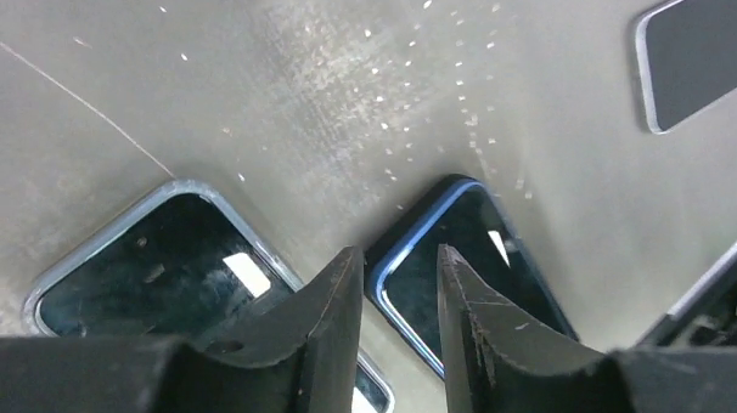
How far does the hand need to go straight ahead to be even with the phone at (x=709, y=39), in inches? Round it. 7 in
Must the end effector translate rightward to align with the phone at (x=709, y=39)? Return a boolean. True
